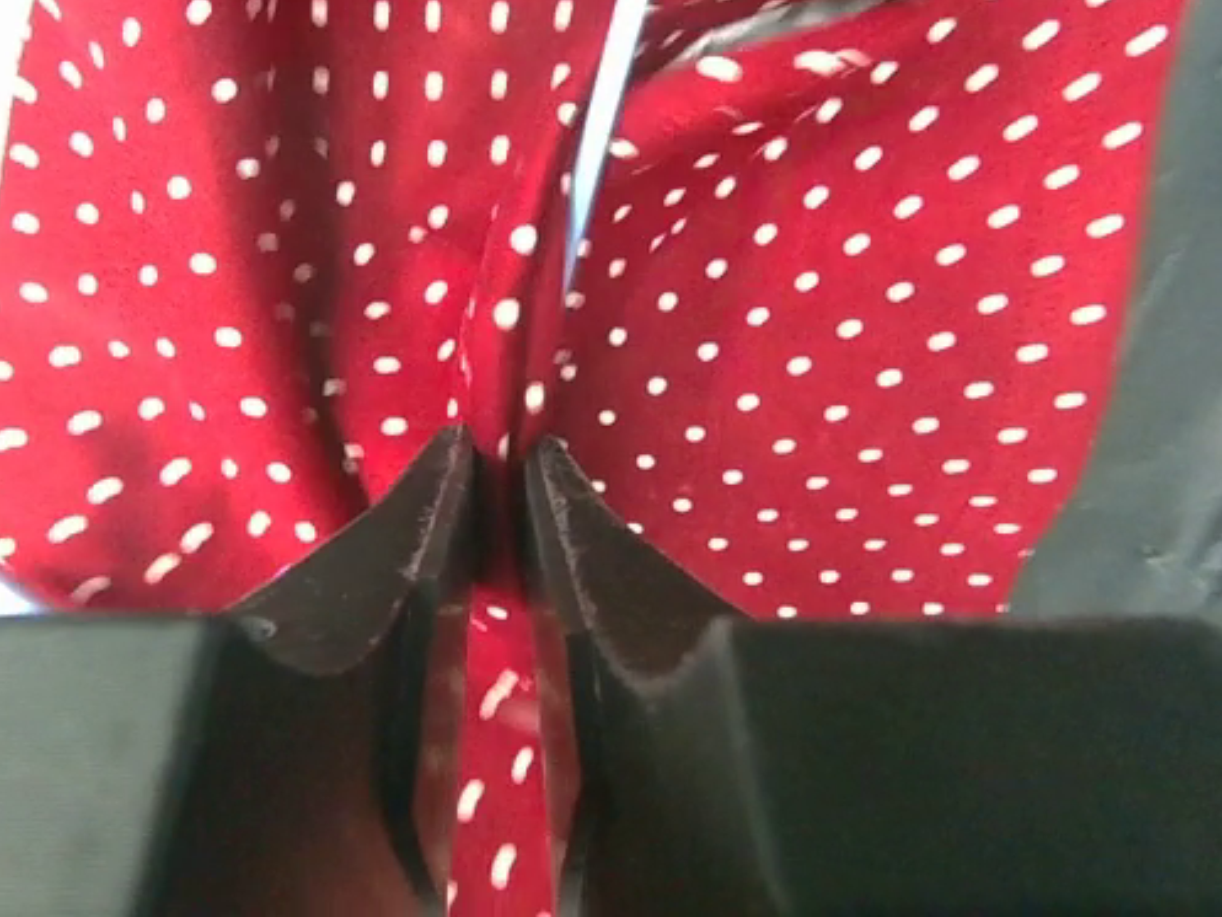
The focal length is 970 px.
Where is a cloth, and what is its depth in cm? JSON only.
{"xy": [824, 362], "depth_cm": 19.2}
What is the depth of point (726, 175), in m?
0.186
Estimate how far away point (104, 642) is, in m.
0.034
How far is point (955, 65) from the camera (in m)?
0.177
